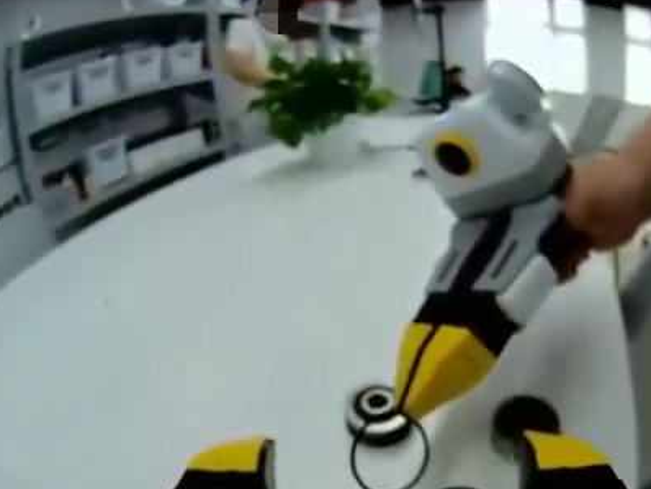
Is it the point at (499, 342) or the point at (301, 365) that's farther from the camera?
point at (301, 365)
Find which of the point at (193, 33) and the point at (439, 201) lies farther from the camera.
point at (193, 33)
Which object lies further away from the lens, the point at (520, 53) or the point at (187, 149)?
point at (520, 53)
Can you tell how far the point at (205, 15) is from the camera? Answer in metres. Digits only.
2.0
What's the straight distance from the point at (499, 342) over to the point at (187, 149)? Answer in metres. Digits only.
2.7
Please determine how far apart the point at (439, 201) and the point at (193, 33) are. Answer in metres. Digits only.
2.8
For the log: distance between the point at (301, 365) and the point at (205, 15)? Answer in metres. Digits only.
2.7
